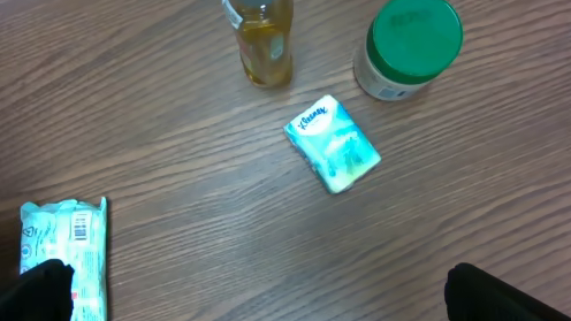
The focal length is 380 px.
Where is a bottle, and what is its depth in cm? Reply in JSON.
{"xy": [258, 13], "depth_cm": 22.3}
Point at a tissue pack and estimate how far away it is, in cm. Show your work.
Position in the image: (332, 144)
Endpoints: (306, 110), (358, 177)
Span in pixels = √((358 - 306)² + (177 - 110)²) = 85 px
Actual span ≈ 7.3 cm
Depth = focal length × actual span / span in pixels = 380 × 7.3 / 85 = 32.6 cm
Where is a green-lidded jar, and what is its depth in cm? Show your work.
Position in the image: (410, 44)
Endpoints: (377, 17), (436, 76)
Span in pixels = √((436 - 377)² + (76 - 17)²) = 83 px
Actual span ≈ 6.1 cm
Depth = focal length × actual span / span in pixels = 380 × 6.1 / 83 = 27.9 cm
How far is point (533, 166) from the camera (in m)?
0.337
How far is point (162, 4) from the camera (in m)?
0.372
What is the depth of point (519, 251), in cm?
32.9
